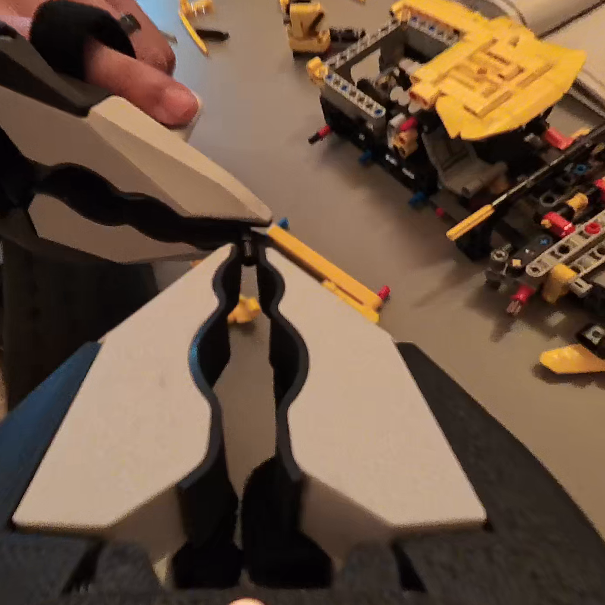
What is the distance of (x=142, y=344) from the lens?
0.092 metres

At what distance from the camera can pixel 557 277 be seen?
224mm

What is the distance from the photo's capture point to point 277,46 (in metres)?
0.399

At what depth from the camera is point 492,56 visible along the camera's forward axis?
24.3 centimetres

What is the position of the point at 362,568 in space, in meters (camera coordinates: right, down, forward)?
(0.007, 0.032, 0.059)

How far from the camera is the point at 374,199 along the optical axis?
0.298 m

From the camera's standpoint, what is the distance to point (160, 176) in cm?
14.8

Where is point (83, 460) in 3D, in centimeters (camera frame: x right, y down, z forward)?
(-3.3, 2.4, 6.9)

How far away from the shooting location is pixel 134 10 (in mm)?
207

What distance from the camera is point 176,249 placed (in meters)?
0.163

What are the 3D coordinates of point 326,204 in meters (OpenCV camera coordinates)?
(0.013, -0.062, 0.305)

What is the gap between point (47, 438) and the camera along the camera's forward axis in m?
0.072
